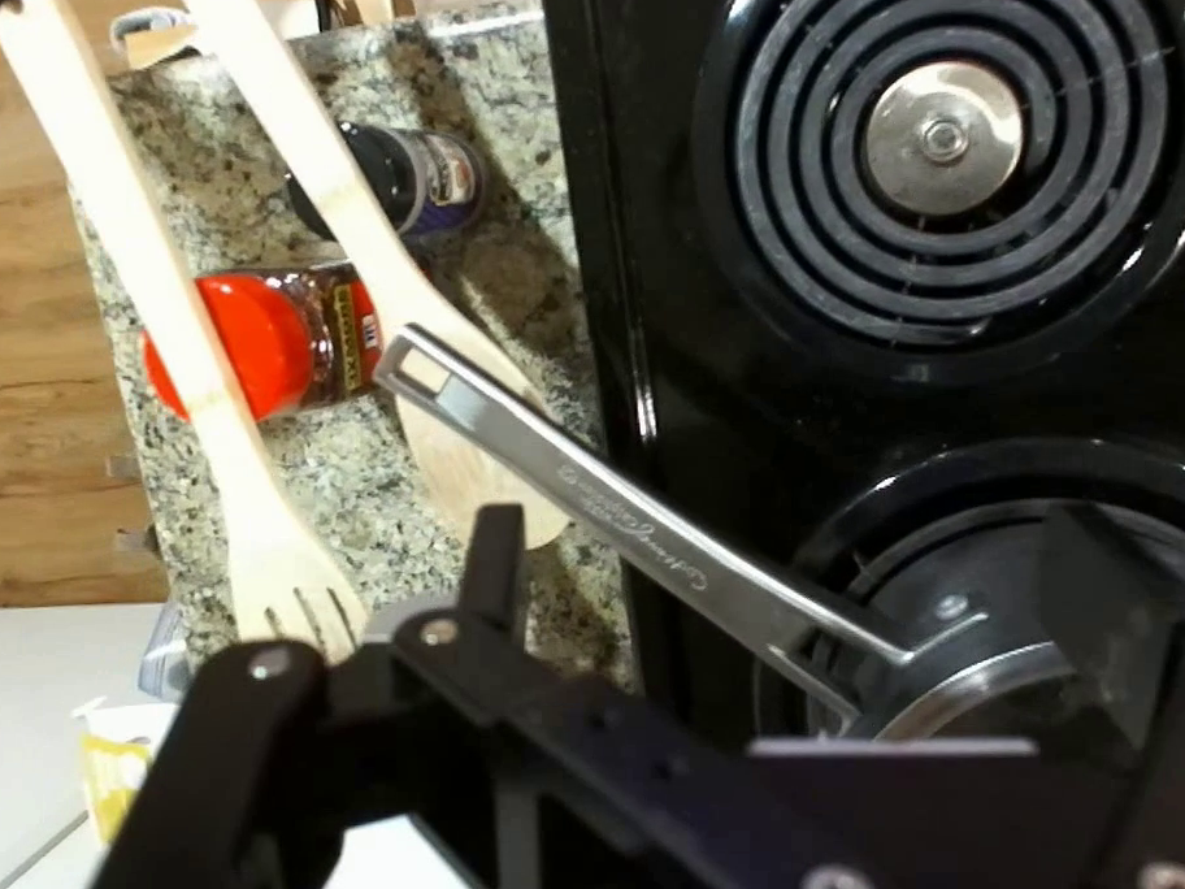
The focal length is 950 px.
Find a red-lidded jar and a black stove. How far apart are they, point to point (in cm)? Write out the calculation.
Red-lidded jar: pixel (295, 317), depth ≈ 34.5 cm
Black stove: pixel (1005, 222), depth ≈ 34.7 cm
Gap across the image ≈ 26.0 cm
Depth gap = 34.7 − 34.5 = 0.2 cm
Distance = √(gap across the image² + depth gap²) = √(26.0² + 0.2²) = 26.0 cm
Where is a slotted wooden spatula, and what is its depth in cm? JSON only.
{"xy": [295, 597], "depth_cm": 34.7}
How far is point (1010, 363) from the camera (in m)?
0.366
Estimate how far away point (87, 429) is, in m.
1.590
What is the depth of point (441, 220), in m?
0.409
